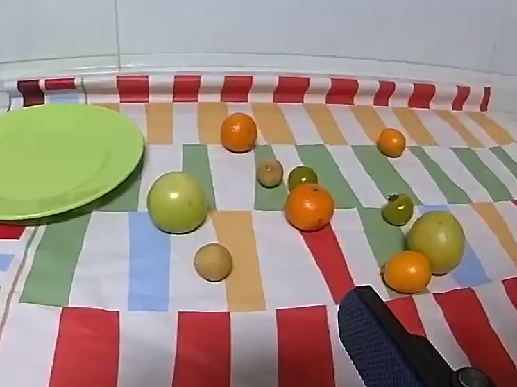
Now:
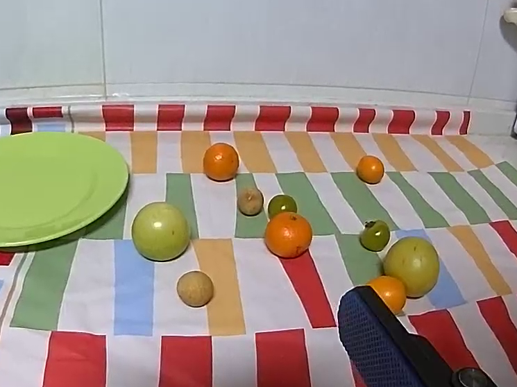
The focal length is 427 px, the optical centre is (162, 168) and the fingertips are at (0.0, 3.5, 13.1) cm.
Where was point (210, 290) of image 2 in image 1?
[228, 263]
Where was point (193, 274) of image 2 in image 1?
[211, 247]
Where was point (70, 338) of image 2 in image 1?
[82, 314]
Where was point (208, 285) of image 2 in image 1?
[226, 258]
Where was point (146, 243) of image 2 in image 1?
[161, 215]
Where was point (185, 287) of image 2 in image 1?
[203, 260]
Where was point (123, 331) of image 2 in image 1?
[138, 306]
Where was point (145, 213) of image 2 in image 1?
[161, 183]
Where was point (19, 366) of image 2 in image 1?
[27, 345]
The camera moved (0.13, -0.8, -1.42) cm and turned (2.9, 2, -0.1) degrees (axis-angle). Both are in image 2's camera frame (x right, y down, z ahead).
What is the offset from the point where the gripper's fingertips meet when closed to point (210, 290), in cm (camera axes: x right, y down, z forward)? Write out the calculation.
In image 1: (228, 263)
Lens distortion: small
Without the rotation = (228, 263) rotated by (-2.9, -2, 0.1) degrees = (213, 286)
Parallax in y = 286 - 290 = -4 px, too small to triangulate
Estimated depth ≈ 31.7 cm
Right of the camera ≈ 3.7 cm
Down from the camera ≈ 9.4 cm
From the fingertips = (right, down, depth) - fingertips = (3.7, 9.4, 31.7) - (0.0, 3.5, 13.1) = (3.7, 5.9, 18.6) cm
If I closed now, would that point be between the fingertips? no
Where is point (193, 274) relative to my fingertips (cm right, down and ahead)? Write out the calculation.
In image 1: (211, 247)
Lens distortion: small
Without the rotation = (211, 247) rotated by (-2.9, -2, 0.1) degrees = (196, 269)
Parallax in y = 269 - 274 = -5 px, too small to triangulate
Estimated depth ≈ 31.8 cm
Right of the camera ≈ 2.4 cm
Down from the camera ≈ 8.2 cm
From the fingertips = (right, down, depth) - fingertips = (2.4, 8.2, 31.8) - (0.0, 3.5, 13.1) = (2.4, 4.7, 18.7) cm
If I closed now, would that point be between the fingertips? no
